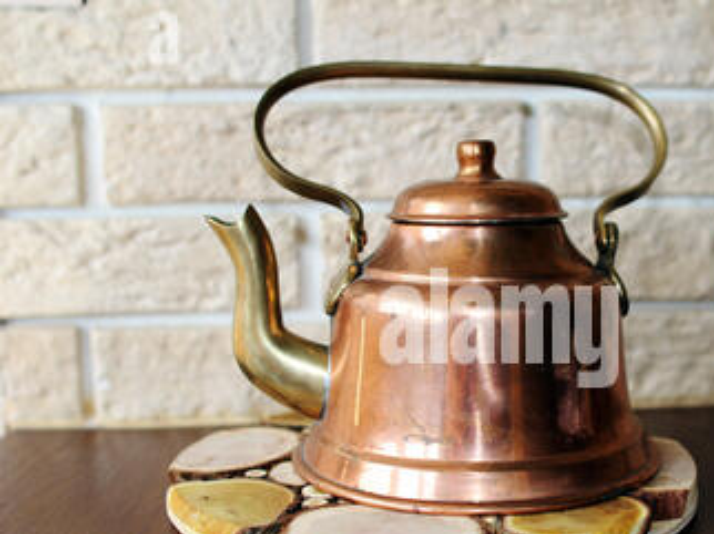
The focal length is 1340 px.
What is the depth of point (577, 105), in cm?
79.4
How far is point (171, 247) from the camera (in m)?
0.785
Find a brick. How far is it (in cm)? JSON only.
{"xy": [296, 142], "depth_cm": 77.7}
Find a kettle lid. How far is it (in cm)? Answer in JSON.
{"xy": [475, 193], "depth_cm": 60.9}
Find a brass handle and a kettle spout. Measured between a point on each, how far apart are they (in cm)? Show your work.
Brass handle: at (466, 76), depth ≈ 65.3 cm
Kettle spout: at (264, 322), depth ≈ 65.3 cm
Offset across the image ≈ 15.5 cm
Depth offset = 65.3 - 65.3 = 0.0 cm
Straight-line distance = √(offset across the image² + depth offset²) = √(15.5² + 0.0²) = 15.5 cm
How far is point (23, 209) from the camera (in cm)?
77.7
